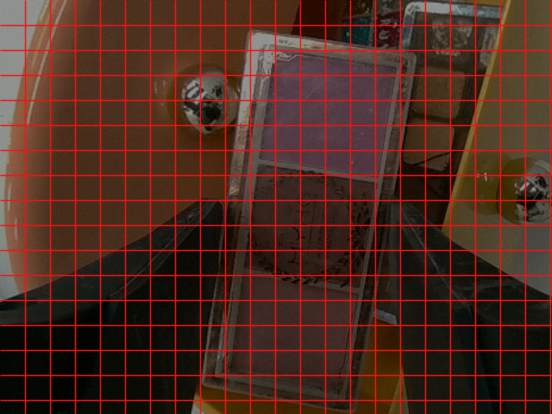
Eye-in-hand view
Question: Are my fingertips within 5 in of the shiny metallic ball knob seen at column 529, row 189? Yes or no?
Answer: Yes.

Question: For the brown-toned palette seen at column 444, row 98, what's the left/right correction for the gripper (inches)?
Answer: 2.0 in to the right.

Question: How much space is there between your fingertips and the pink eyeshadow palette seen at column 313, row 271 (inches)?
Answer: 0.7 in.

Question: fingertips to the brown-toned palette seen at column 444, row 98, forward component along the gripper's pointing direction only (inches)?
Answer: 2.3 in.

